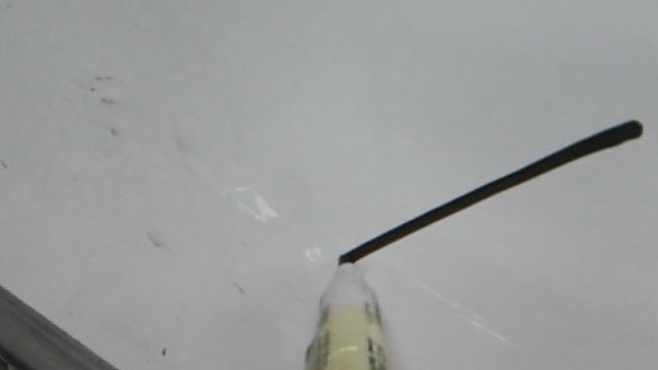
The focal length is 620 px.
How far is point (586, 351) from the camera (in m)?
0.157
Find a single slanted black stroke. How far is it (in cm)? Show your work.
Pixel: (491, 190)
Edges: (339, 257), (642, 124)
Apparent size = sqrt((642 - 339)**2 + (257 - 124)**2) = 331 px
True size ~ 8.7 cm
Distance from the camera = focal length * true size / apparent size = 620 * 8.7 / 331 = 16.3 cm
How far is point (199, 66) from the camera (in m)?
0.207
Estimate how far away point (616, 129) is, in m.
0.155
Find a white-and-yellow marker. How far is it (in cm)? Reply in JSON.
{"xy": [349, 338], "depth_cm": 12.8}
